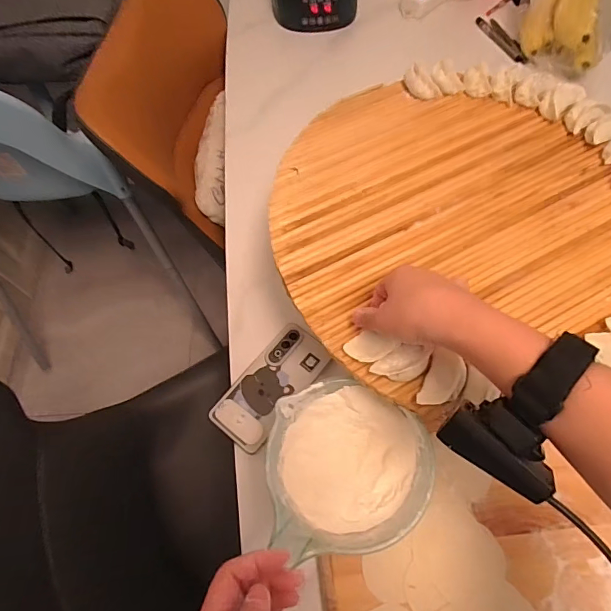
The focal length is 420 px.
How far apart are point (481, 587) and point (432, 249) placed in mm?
351

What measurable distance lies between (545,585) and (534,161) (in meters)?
0.468

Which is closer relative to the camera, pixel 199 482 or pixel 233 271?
pixel 233 271

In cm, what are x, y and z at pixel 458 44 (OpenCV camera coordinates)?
(30.7, -52.3, 84.3)

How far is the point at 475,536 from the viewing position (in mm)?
444

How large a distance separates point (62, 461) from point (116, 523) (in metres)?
0.124

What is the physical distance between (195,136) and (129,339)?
0.867 m

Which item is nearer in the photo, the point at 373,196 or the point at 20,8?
the point at 373,196

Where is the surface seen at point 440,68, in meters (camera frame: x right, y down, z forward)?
(0.178, -0.313, 0.555)

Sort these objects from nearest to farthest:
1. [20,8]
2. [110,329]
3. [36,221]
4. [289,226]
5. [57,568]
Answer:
[289,226] < [57,568] < [20,8] < [36,221] < [110,329]

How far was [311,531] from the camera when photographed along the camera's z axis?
1.294 feet

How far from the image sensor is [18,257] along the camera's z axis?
1.245 metres

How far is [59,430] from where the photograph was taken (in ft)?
2.009

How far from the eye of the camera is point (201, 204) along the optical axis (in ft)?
2.550

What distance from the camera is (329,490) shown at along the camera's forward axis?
0.440m

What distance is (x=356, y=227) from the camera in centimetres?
46.9

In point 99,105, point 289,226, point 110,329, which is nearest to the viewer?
point 289,226

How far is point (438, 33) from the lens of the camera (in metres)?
0.857

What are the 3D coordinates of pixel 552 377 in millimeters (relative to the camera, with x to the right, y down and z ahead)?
(143, 41, 243)

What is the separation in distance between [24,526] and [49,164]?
22.41 inches

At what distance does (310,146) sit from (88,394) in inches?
46.82

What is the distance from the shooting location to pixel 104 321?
1.427 meters

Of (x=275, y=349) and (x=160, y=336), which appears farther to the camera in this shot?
(x=160, y=336)
